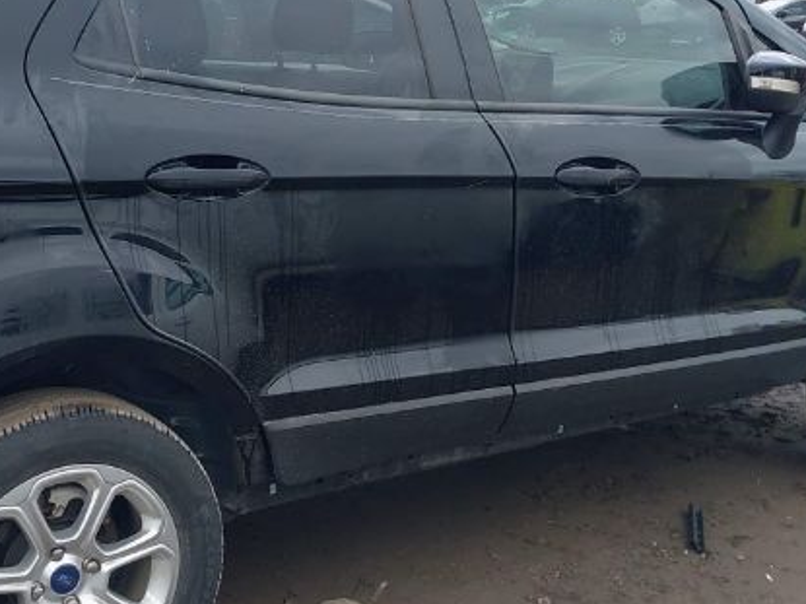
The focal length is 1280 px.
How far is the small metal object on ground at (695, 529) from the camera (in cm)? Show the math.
Endpoints: (692, 503), (698, 555)
Physical size ≈ 15.3 cm
Apparent size = √((698 - 692)² + (555 - 503)²) = 52 px
Distance = focal length · physical size / apparent size = 1280 · 15.3 / 52 = 376.6 cm
